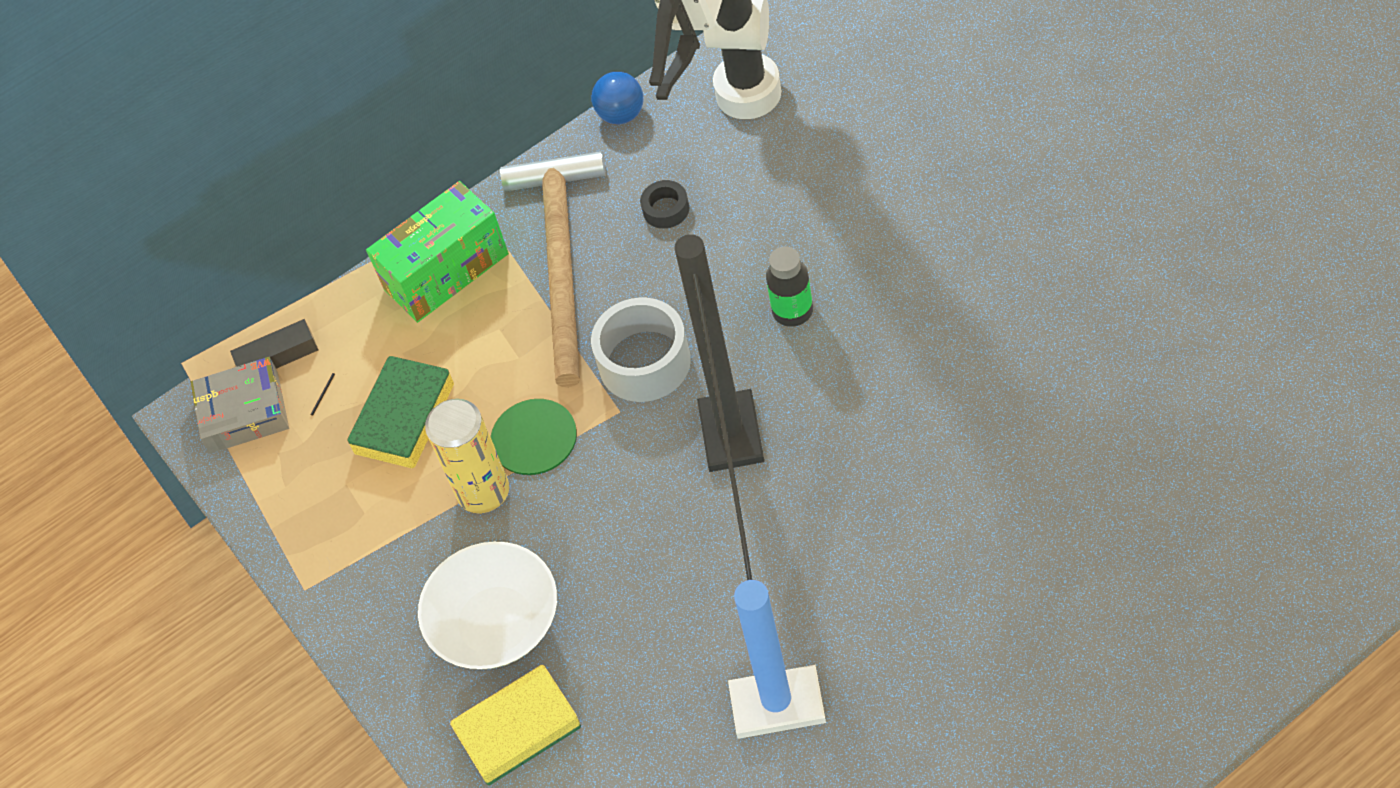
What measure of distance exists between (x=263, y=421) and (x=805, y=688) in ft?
2.047

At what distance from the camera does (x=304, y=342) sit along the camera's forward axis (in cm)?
211.1

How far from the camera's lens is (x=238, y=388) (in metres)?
2.079

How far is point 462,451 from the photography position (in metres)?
1.896

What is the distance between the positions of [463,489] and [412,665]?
17.3 cm

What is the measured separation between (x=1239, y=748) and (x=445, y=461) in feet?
2.491

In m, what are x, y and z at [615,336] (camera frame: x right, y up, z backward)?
(-0.086, 0.058, -2.074)

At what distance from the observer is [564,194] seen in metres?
2.175

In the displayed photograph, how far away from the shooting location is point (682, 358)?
2.028 meters

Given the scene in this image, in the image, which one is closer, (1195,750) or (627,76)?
(1195,750)

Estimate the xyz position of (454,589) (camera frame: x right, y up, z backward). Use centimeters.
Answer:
(-23.2, -18.5, -193.9)

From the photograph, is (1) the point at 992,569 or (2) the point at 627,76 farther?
(2) the point at 627,76

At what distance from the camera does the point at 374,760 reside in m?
2.657

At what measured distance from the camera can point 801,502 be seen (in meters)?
1.958

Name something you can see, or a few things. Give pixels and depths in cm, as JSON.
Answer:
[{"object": "sponge", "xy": [399, 411], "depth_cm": 204.2}, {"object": "box", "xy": [438, 251], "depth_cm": 208.6}]

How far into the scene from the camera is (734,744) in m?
1.833

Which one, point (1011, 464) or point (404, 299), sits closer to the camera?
point (1011, 464)

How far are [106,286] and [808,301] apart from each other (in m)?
0.934
